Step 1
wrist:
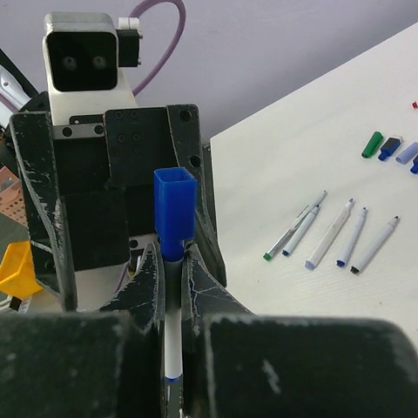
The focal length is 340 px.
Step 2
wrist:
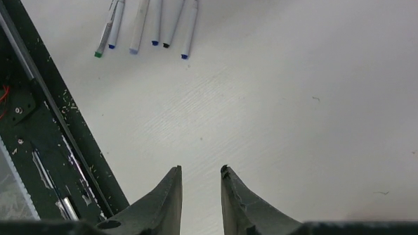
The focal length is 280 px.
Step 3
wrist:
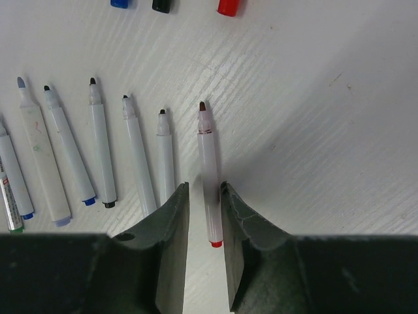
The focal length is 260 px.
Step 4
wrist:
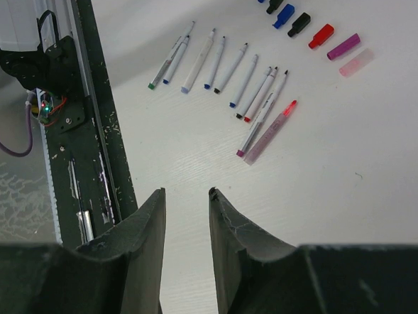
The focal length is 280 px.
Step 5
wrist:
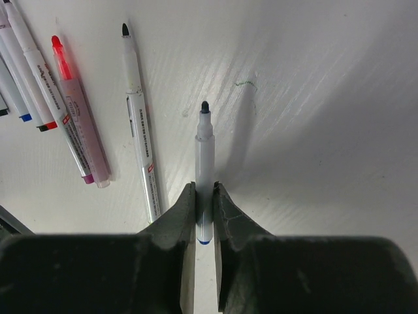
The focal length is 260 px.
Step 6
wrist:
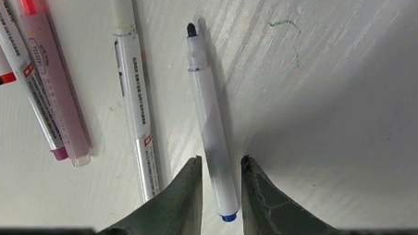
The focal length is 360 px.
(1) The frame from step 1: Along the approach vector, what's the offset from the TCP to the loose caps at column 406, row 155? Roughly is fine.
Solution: About 10 inches.
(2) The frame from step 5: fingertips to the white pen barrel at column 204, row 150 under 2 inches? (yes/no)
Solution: yes
